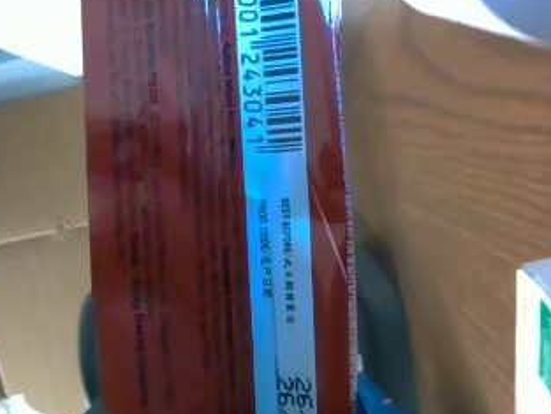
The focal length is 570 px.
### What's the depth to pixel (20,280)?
about 34.3 in

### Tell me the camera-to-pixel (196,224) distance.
about 2.9 in

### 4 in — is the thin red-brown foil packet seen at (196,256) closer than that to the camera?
yep

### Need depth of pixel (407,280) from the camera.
about 19.2 in

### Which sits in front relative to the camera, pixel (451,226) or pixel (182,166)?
pixel (182,166)

